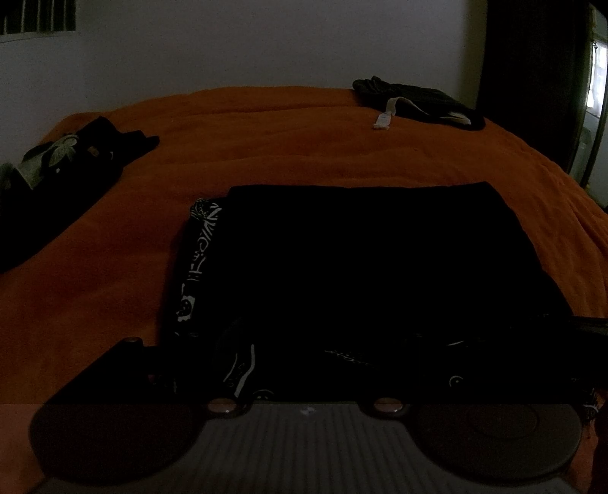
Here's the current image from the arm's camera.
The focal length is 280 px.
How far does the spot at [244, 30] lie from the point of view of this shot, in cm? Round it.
That's 74cm.
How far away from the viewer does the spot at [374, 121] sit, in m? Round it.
Roughly 0.50m.
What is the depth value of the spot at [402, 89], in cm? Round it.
I'd estimate 70cm.
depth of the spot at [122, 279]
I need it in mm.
Its depth is about 172mm.
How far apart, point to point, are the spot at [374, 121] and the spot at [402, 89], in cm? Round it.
Around 35cm.
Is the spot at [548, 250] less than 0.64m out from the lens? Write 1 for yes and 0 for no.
1
